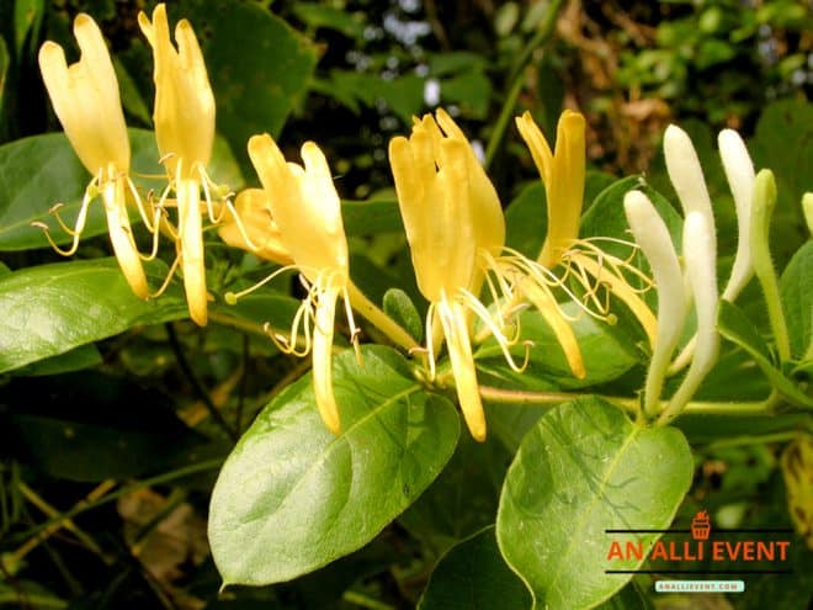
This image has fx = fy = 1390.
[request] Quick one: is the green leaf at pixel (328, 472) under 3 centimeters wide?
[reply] yes
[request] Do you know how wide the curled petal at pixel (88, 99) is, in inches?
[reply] The physical width of the curled petal at pixel (88, 99) comes out to 0.3 inches.
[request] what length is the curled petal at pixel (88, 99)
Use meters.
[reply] The longest visible dimension of the curled petal at pixel (88, 99) is 0.018 meters.
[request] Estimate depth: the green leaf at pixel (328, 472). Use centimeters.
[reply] The green leaf at pixel (328, 472) lies at roughly 14.8 centimeters from the camera.
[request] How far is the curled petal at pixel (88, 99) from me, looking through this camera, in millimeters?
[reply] The curled petal at pixel (88, 99) has a depth from the camera of 158 millimeters.
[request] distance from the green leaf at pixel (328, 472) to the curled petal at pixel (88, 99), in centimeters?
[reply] The green leaf at pixel (328, 472) and the curled petal at pixel (88, 99) sit about 5.1 centimeters from each other.
